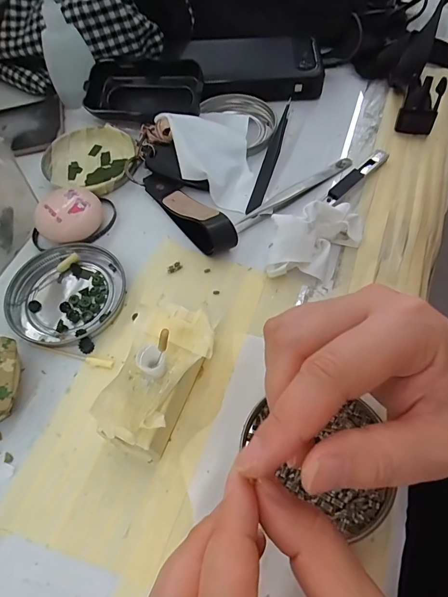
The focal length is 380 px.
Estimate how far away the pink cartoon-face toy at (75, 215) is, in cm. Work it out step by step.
Opposite edges: (34, 227), (116, 213)
True size ≈ 6.3 cm
Size in pixels = √((116 - 34)² + (227 - 213)²) = 83 px
Depth = focal length · true size / size in pixels = 380 · 6.3 / 83 = 28.8 cm
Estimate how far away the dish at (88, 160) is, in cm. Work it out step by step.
Opposite edges: (43, 154), (135, 154)
True size ≈ 8.0 cm
Size in pixels = 135 - 43 = 92 px
Depth = focal length · true size / size in pixels = 380 · 8.0 / 92 = 33.0 cm
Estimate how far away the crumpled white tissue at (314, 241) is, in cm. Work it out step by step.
Opposite edges: (271, 241), (361, 241)
True size ≈ 6.3 cm
Size in pixels = 361 - 271 = 90 px
Depth = focal length · true size / size in pixels = 380 · 6.3 / 90 = 26.6 cm
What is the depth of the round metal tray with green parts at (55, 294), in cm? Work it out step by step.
Opposite edges: (4, 295), (124, 295)
True size ≈ 8.4 cm
Size in pixels = 124 - 4 = 120 px
Depth = focal length · true size / size in pixels = 380 · 8.4 / 120 = 26.6 cm
